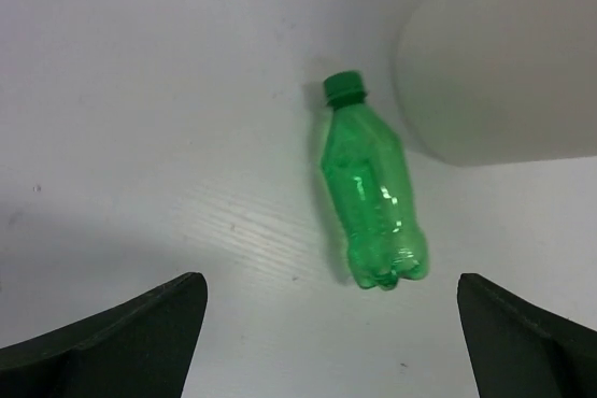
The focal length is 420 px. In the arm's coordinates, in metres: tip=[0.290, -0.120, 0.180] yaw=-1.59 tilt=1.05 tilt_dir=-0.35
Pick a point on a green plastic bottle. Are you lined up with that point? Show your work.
Green plastic bottle: pixel (361, 165)
Spot straight below the gripper: (223, 275)
Gap right in the picture ≈ 0.088 m
Gap up in the picture ≈ 0.079 m
Picture right, in the arm's axes = (cos(yaw), sin(yaw)) = (cos(-1.59), sin(-1.59)) = (-0.019, -1.000)
Picture up, in the arm's axes = (-sin(yaw), cos(yaw)) = (1.000, -0.019)
Move = gap right * picture right + gap up * picture up = 0.088 * (-0.019, -1.000) + 0.079 * (1.000, -0.019) = (0.077, -0.090) m
Target = tip + move = (0.290, -0.120) + (0.077, -0.090) = (0.367, -0.210) m
Distance to move = sqrt(0.077^2 + (-0.090)^2) = 0.118 m
Lined up (within 0.02 m)? 0.118 >= 0.02, so no
